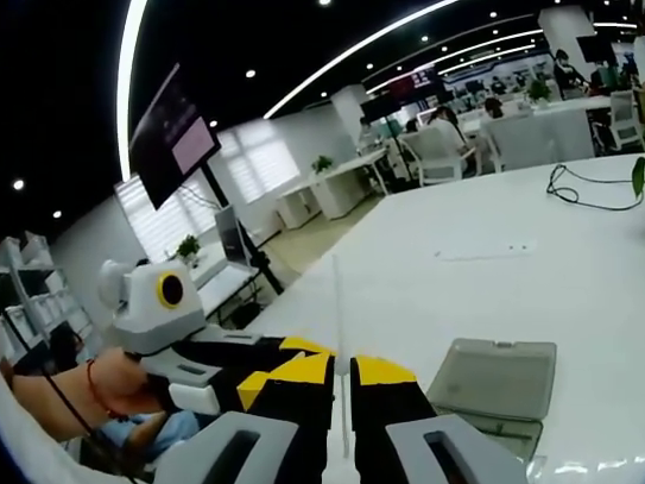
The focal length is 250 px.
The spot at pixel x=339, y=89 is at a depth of 548.0 centimetres.
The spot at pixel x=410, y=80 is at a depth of 217.9 centimetres.
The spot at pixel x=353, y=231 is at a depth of 106.6 centimetres.
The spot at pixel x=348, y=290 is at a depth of 66.9 centimetres.
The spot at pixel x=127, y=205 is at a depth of 385.2 centimetres.
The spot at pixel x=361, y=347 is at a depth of 45.6 centimetres.
